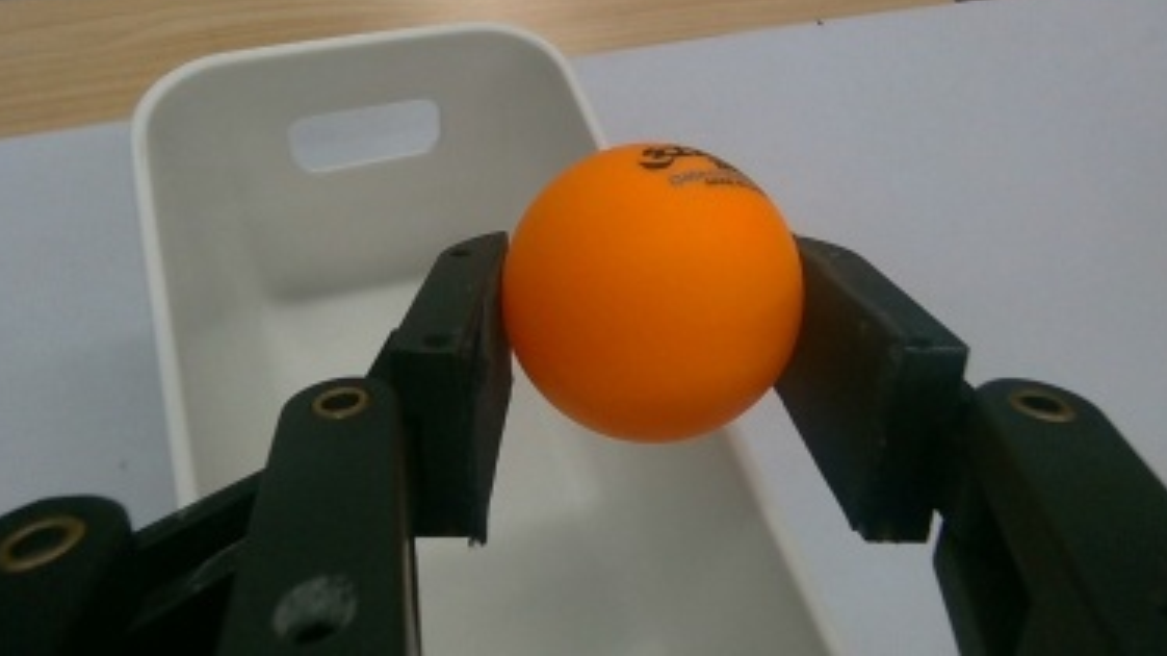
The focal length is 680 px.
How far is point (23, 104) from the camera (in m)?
0.279
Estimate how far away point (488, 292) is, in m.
0.090
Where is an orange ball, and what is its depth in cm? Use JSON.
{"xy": [653, 279], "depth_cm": 8.2}
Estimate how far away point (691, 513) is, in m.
0.157
